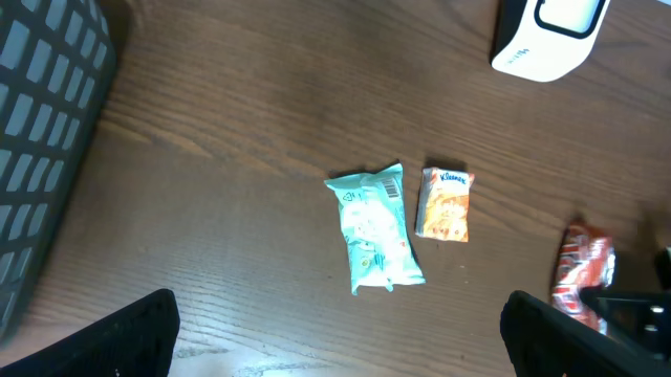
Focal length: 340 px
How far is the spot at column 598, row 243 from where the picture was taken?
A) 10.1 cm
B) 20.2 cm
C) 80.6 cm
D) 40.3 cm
D)
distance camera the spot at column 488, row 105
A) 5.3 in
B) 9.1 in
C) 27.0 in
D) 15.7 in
D)
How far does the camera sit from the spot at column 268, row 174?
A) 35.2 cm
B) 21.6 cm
A)
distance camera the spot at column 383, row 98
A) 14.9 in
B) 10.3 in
A)
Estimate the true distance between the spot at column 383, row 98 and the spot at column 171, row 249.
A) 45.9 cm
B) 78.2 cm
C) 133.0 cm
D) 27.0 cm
D)
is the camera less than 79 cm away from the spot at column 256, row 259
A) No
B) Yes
B)
